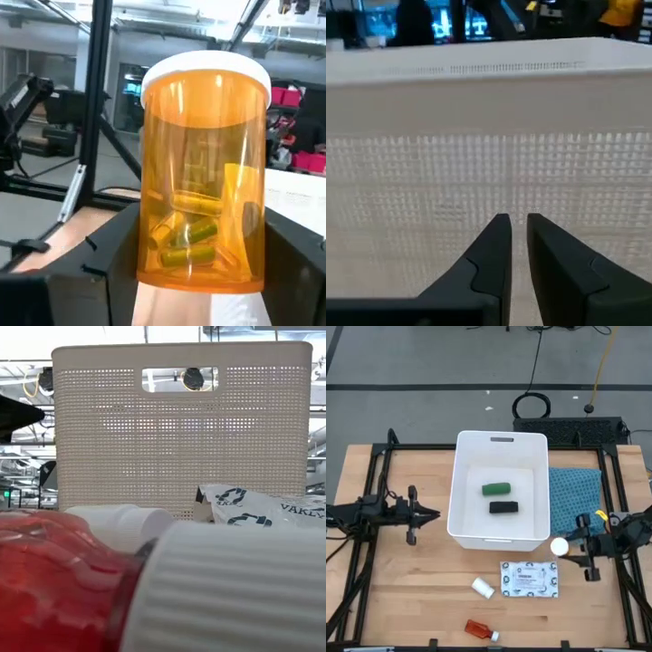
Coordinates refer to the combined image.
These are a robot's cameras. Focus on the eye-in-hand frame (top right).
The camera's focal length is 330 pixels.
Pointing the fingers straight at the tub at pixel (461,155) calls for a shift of 2.1 cm left and 1.1 cm up.
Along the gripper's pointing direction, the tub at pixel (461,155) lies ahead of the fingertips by 4.1 cm.
